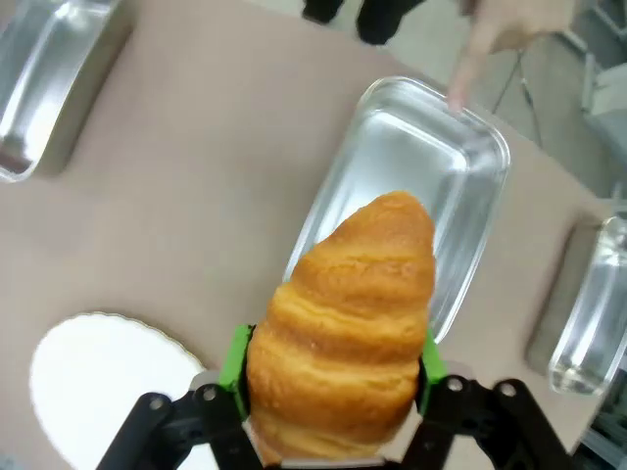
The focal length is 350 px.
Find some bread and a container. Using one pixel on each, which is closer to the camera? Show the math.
Bread: at (336, 347), depth: about 10.7 cm
Container: at (406, 144), depth: about 28.8 cm
Compare the depths: 10.7 < 28.8
Closer: bread
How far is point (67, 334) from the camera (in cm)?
26.1
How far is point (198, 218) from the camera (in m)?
0.279
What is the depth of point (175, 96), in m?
0.268
